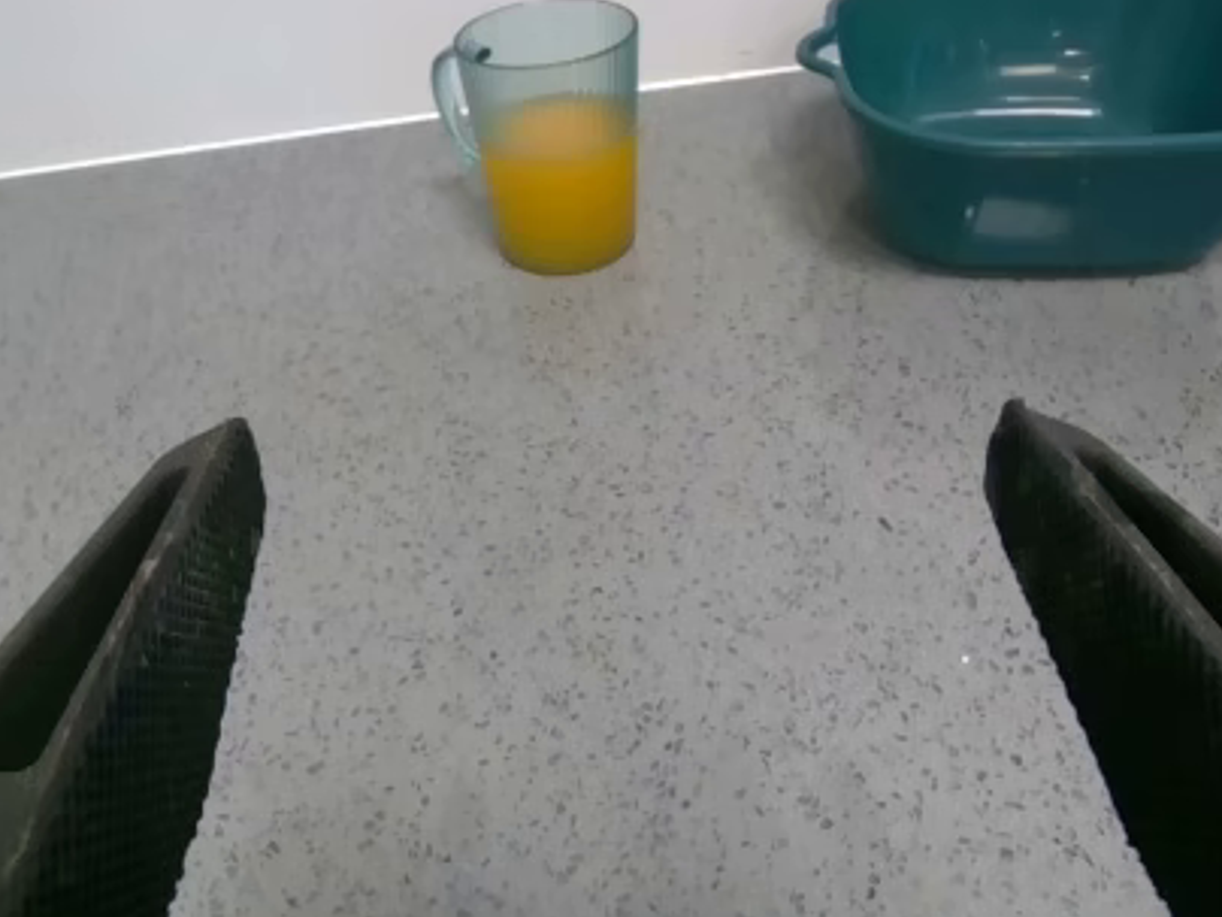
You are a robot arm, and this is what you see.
Measured in 3D, the distance from the orange-yellow liquid at (561, 152) to the teal dish at (1093, 98) is 308 millimetres.
A gripper closing on the orange-yellow liquid at (561, 152) needs an opening of about 70 millimetres.
The image puts the teal dish at (1093, 98) at a depth of 526 millimetres.
